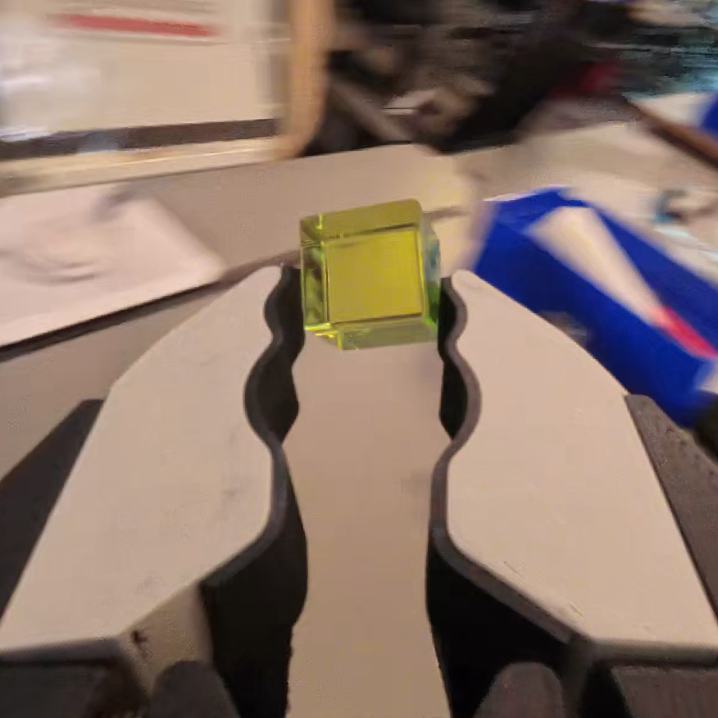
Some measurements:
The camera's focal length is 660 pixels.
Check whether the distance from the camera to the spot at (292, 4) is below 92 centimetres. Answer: yep
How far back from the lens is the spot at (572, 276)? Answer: 65.9 centimetres
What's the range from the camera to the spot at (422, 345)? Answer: 64.3 centimetres
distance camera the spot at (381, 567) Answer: 43.7 centimetres
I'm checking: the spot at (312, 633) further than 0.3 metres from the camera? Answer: yep
